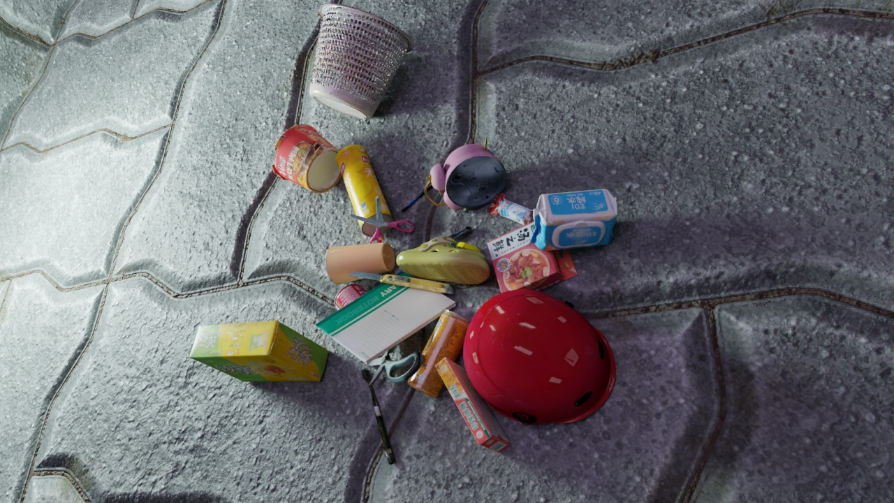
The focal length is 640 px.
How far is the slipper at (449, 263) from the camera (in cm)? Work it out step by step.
Edges: (397, 254), (490, 271)
Physical size across the line of sight: about 17.4 cm
Size in the image = sqrt((490 - 397)^2 + (271 - 254)^2) = 95 px
Depth = focal length * physical size / size in the image = 640 * 17.4 / 95 = 117.2 cm
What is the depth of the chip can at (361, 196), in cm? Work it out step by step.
Edges: (339, 150), (372, 235)
Physical size across the line of sight: about 19.3 cm
Size in the image = sqrt((372 - 339)^2 + (235 - 150)^2) = 91 px
Depth = focal length * physical size / size in the image = 640 * 19.3 / 91 = 135.7 cm
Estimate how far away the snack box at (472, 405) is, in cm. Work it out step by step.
Edges: (443, 358), (498, 452)
Physical size across the line of sight: about 17.5 cm
Size in the image = sqrt((498 - 443)^2 + (452 - 358)^2) = 109 px
Depth = focal length * physical size / size in the image = 640 * 17.5 / 109 = 102.8 cm
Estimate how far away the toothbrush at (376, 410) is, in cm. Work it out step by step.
Edges: (367, 369), (394, 463)
Physical size across the line of sight: about 17.6 cm
Size in the image = sqrt((394 - 367)^2 + (463 - 369)^2) = 98 px
Depth = focal length * physical size / size in the image = 640 * 17.6 / 98 = 114.9 cm
